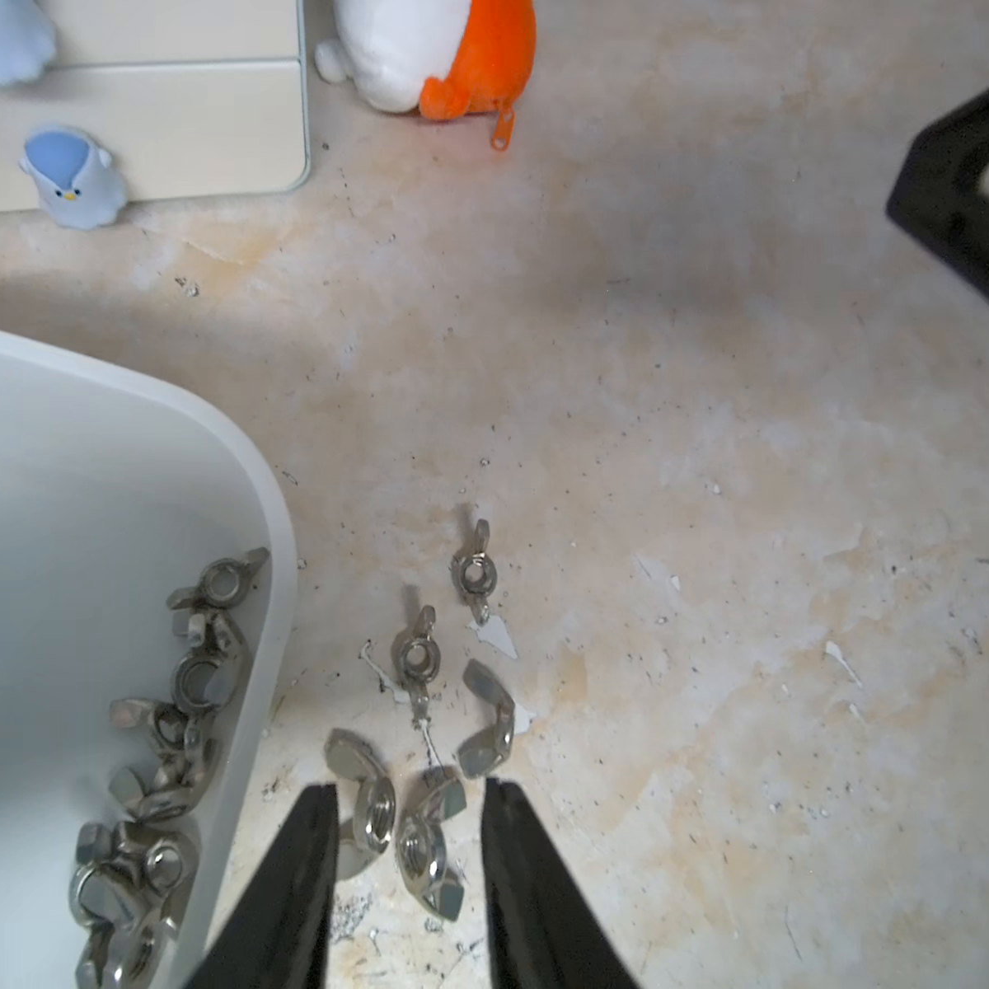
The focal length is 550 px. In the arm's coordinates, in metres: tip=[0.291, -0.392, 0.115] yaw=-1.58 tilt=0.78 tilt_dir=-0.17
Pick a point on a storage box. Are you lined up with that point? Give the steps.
Storage box: at (274, 547)
Where the gripper would land, going straight down: (379, 742)
Offset right in the picture ≈ -0.032 m
Offset up in the picture ≈ 0.050 m
Picture right, in the arm's axes = (cos(yaw), sin(yaw)) = (cos(-1.58), sin(-1.58)) = (-0.009, -1.000)
Picture up, in the arm's axes = (-sin(yaw), cos(yaw)) = (1.000, -0.009)
Move = offset right · picture right + offset up · picture up = -0.032 · (-0.009, -1.000) + 0.050 · (1.000, -0.009) = (0.050, 0.032) m
New position = tip + move = (0.291, -0.392) + (0.050, 0.032) = (0.341, -0.360) m
Distance to move = √(0.050² + 0.032²) = 0.059 m
Lined up (within 0.02 m)? 0.059 ≥ 0.02, so no
